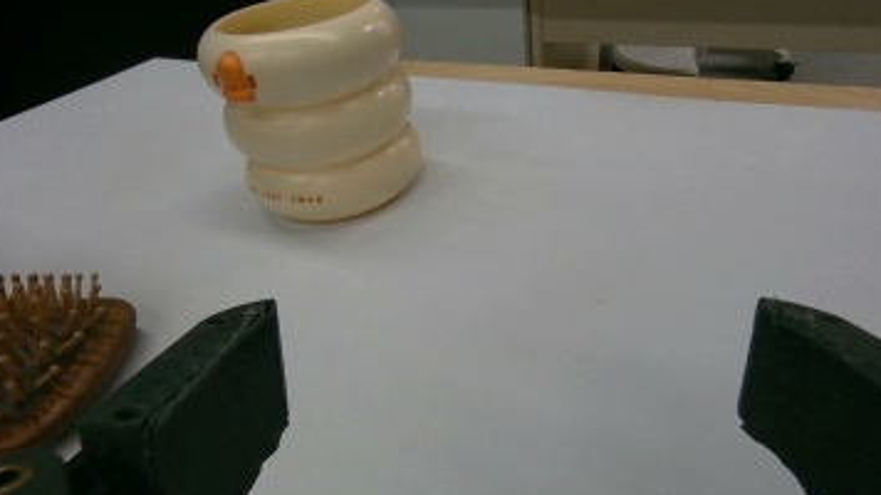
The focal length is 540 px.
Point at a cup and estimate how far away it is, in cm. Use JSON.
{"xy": [315, 105], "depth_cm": 26.0}
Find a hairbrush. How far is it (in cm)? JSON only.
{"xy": [28, 352], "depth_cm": 20.8}
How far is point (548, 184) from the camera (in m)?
0.307
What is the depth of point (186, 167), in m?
0.386
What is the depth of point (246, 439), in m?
0.080
